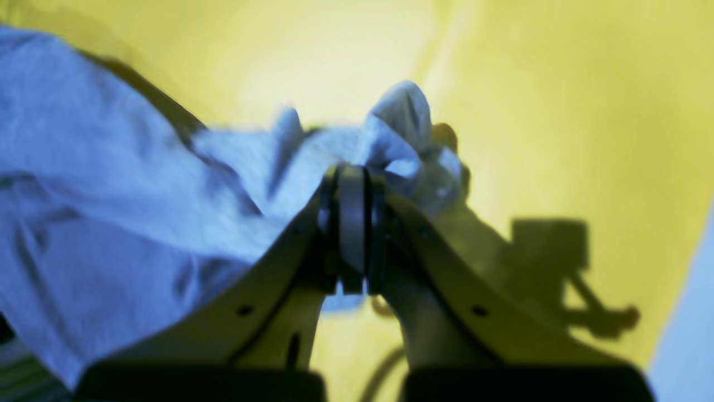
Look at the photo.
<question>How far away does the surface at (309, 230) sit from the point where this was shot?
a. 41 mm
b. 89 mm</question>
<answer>b</answer>
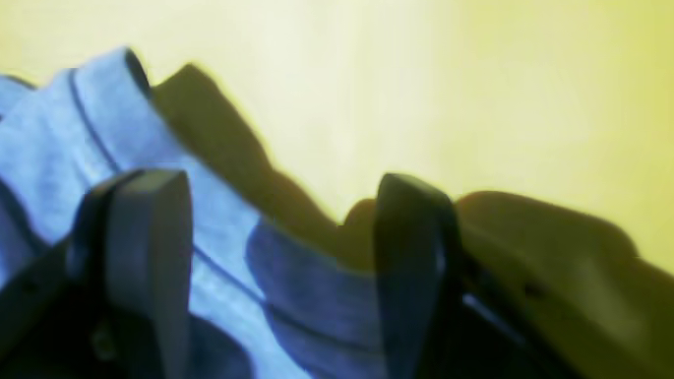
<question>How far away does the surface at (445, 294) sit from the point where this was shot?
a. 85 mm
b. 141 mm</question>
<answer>a</answer>
